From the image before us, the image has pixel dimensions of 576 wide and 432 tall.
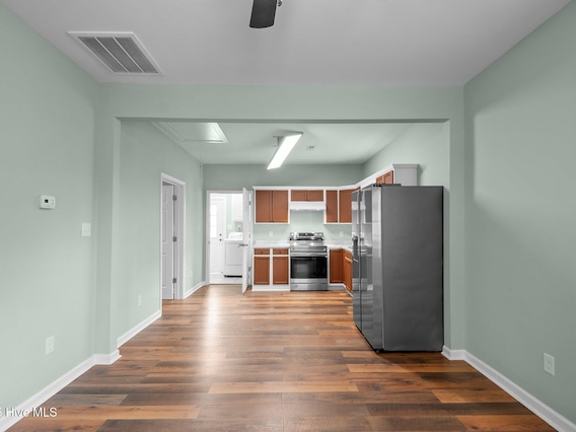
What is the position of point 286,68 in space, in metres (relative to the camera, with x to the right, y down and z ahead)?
(-0.01, -1.33, 2.93)

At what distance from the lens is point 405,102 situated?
3301 millimetres

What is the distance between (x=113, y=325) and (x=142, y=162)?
197cm

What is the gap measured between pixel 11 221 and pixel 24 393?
1.21 metres

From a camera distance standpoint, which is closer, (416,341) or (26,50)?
(26,50)

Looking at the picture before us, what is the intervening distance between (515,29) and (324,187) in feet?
15.8

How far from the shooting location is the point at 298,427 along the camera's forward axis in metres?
2.11

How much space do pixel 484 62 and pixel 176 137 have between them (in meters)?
4.05

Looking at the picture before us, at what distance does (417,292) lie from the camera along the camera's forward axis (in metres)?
3.31

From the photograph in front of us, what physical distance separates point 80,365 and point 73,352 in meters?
0.17

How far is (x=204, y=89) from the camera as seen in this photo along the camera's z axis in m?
3.25

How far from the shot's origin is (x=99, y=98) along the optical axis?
3192 mm

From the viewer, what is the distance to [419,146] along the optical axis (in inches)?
164

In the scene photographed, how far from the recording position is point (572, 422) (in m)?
2.01

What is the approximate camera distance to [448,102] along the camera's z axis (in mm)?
3294

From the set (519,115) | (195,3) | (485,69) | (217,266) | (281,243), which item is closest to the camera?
(195,3)

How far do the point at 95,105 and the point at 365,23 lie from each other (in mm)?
2568

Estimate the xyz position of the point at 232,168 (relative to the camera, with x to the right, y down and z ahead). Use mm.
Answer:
(-1224, -1043, 7223)

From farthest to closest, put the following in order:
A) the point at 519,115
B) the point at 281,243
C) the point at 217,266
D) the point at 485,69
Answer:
the point at 217,266 → the point at 281,243 → the point at 485,69 → the point at 519,115

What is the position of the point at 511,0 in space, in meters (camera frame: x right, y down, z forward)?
(1.41, -1.36, 2.05)

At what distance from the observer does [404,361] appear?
10.3 feet

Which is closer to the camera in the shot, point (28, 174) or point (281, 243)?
point (28, 174)

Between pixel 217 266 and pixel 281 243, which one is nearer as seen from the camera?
pixel 281 243
